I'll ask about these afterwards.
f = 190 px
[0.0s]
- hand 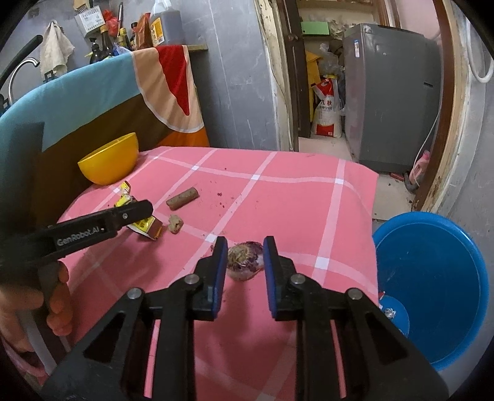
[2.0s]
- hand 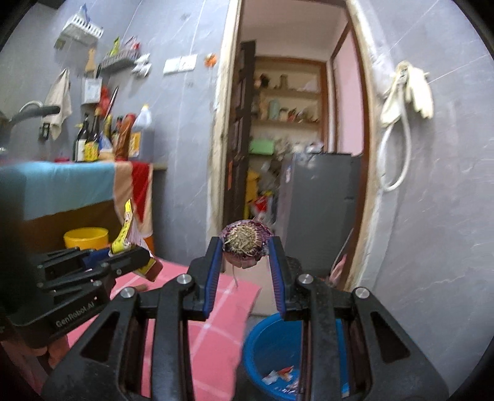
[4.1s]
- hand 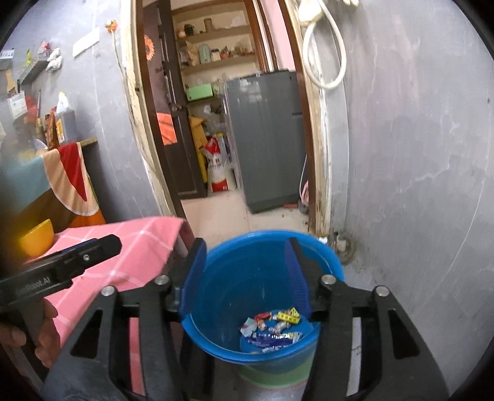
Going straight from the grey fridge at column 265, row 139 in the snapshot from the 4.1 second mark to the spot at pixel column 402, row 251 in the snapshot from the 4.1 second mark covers 886 millimeters.
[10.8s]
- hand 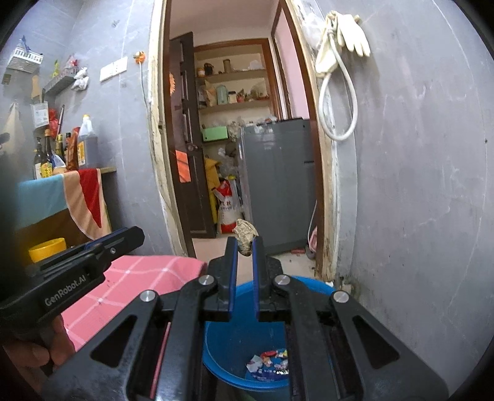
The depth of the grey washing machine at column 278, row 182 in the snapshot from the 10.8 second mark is 1113 millimeters.
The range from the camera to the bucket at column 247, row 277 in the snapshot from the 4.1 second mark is 412 millimeters.
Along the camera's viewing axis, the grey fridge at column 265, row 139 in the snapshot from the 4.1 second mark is 1046 millimeters out.
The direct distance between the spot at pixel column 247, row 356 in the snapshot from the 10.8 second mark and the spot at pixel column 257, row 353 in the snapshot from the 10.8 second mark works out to 38 millimeters.
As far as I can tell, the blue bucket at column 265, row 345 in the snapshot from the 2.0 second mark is 353 millimeters from the camera.
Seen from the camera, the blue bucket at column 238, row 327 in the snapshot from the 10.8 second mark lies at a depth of 361 millimeters.
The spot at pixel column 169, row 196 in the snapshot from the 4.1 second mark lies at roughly 803 millimeters from the camera.
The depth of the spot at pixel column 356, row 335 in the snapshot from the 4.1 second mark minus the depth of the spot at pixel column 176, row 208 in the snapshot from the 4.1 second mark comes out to -438 millimeters.
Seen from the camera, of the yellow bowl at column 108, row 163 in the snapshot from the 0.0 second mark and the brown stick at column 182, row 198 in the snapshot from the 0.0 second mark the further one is the yellow bowl.
